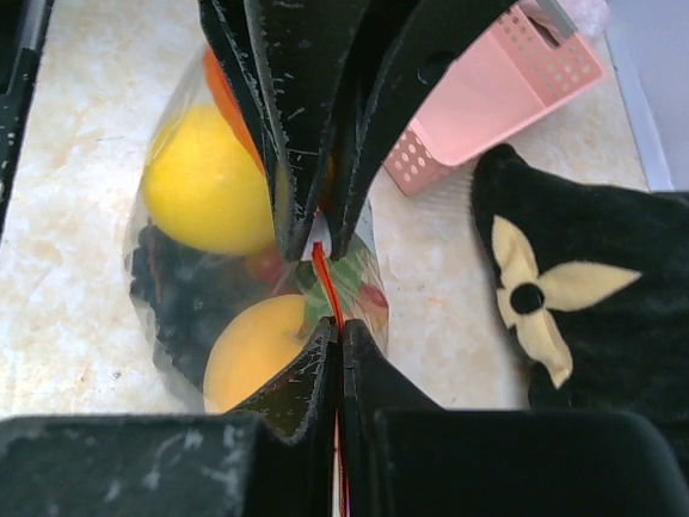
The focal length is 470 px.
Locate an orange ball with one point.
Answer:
(251, 355)

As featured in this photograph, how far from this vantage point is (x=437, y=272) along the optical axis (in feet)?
1.49

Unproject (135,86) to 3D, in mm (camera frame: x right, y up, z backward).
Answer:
(-182, 150, -411)

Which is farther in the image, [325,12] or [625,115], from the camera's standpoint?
[625,115]

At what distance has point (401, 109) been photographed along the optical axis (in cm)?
10.1

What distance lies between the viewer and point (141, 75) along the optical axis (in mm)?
416

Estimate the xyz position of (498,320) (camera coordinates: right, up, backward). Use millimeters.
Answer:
(153, -62, -460)

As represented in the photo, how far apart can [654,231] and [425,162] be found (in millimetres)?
190

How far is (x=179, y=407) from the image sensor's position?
338 mm

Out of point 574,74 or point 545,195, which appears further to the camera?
point 574,74

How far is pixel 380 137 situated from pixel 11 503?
0.309 ft

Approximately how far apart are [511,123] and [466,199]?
136 mm

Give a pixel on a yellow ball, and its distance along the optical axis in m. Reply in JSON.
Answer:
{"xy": [201, 180], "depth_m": 0.176}

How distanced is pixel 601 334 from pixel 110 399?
36.9 cm

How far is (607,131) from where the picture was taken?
2.049 feet

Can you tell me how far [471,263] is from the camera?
0.47 meters

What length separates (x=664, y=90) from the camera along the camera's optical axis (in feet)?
2.14

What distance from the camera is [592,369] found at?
0.36 m

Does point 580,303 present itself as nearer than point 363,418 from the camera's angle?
No
